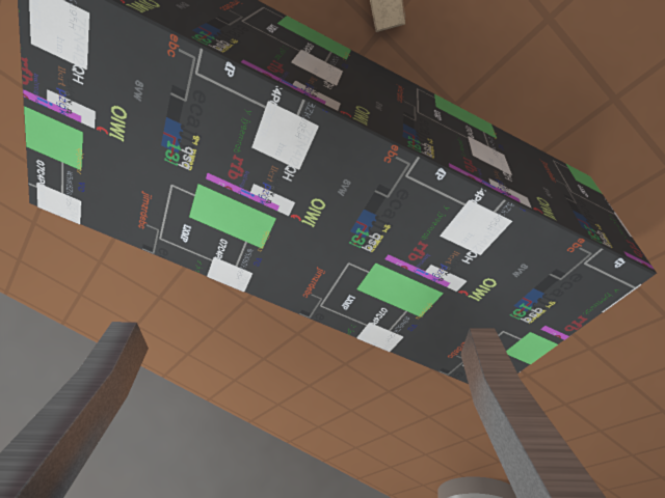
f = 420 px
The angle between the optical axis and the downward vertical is 39°.
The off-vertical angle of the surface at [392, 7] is 90°.
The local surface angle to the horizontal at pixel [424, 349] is 0°.
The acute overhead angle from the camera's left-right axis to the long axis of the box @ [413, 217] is 24°.
